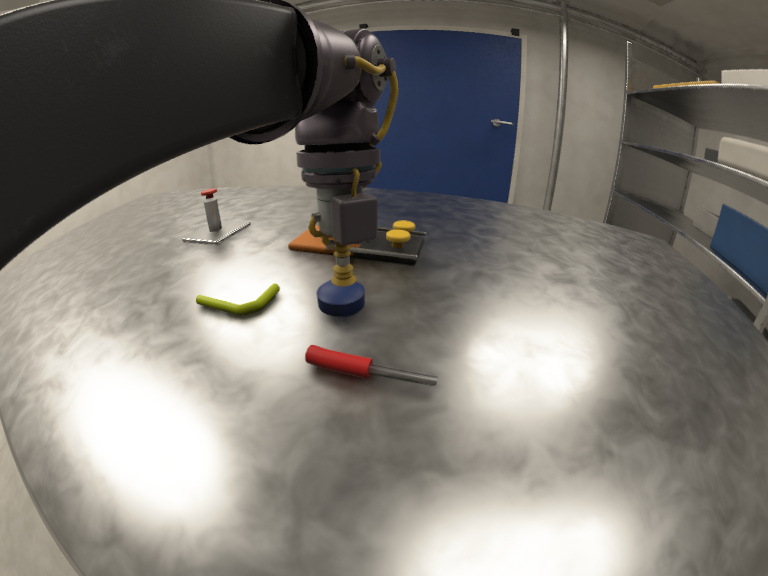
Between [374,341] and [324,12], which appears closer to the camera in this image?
[374,341]

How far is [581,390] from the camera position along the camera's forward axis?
272 mm

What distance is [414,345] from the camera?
0.35 m

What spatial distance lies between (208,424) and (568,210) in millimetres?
4424

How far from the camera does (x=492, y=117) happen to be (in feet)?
10.05

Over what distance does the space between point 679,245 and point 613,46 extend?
301.0 centimetres

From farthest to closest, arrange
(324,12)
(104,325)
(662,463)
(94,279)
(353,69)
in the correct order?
1. (324,12)
2. (94,279)
3. (104,325)
4. (662,463)
5. (353,69)

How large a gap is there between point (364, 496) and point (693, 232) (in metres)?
2.40

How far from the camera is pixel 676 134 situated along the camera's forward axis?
1522mm

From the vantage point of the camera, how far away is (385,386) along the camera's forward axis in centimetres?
29.2

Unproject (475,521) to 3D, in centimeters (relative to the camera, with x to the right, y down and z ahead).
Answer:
(7.0, 17.8, 16.8)

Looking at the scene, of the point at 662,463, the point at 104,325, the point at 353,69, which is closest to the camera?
the point at 353,69

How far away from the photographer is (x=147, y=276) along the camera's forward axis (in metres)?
0.48

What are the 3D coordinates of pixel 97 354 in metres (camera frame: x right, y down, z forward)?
(-0.426, 0.099, 0.283)

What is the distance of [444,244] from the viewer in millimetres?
614

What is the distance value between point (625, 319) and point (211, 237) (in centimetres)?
88.0

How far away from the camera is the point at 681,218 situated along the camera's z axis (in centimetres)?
155.4

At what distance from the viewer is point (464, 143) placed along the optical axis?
3333 mm

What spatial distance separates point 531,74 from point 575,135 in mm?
979

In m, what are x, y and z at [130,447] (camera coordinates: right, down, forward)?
(-0.255, 0.160, 0.187)

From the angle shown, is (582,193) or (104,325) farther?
(582,193)

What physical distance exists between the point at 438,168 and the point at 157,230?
11.402ft

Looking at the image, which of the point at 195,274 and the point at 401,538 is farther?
the point at 195,274
